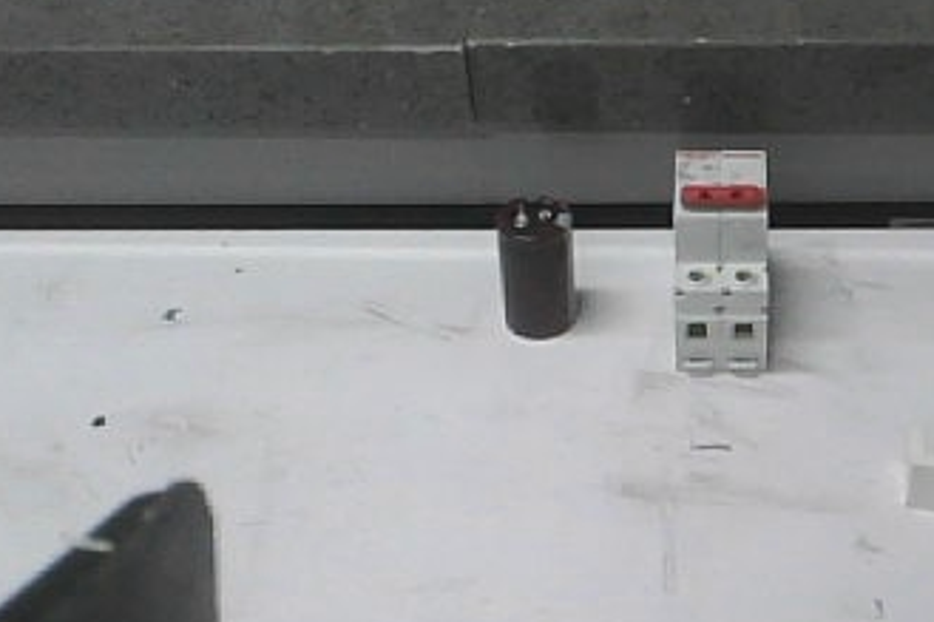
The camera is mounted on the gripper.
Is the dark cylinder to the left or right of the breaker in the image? left
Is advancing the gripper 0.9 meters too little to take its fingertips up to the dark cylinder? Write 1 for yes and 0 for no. 0
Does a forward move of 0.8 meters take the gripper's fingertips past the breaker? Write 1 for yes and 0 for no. 1
